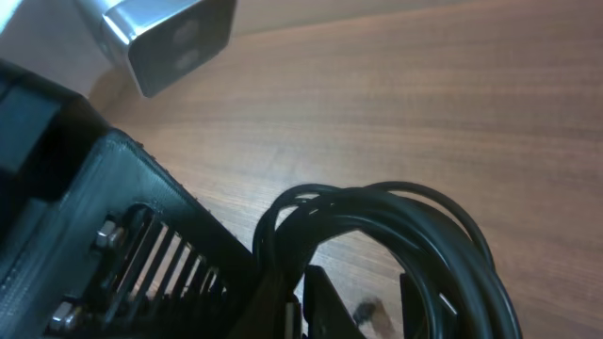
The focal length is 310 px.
* **camera-to-point 431,28 distance:** 423 millimetres
* **distance camera to point 167,202:** 82 millimetres
* **measured depth of point 211,152:** 476 millimetres
* **point 467,45 observed depth:** 377 millimetres
